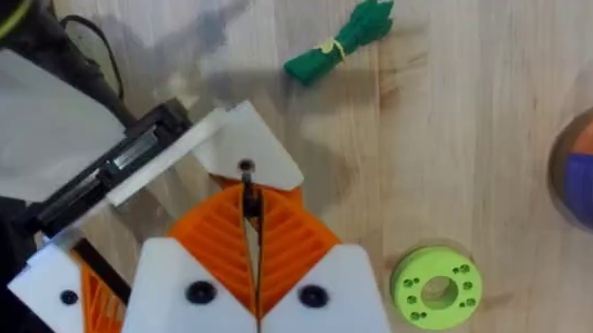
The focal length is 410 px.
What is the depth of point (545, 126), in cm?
38.9
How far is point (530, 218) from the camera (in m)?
0.413
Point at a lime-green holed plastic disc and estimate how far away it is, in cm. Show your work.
Position in the image: (440, 312)
Edge pixels: (390, 287), (482, 287)
Span in pixels = 482 − 390 = 92 px
True span ≈ 9.1 cm
Distance from the camera = focal length × true span ÷ span in pixels = 410 × 9.1 ÷ 92 = 40.6 cm
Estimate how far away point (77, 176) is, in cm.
19.9
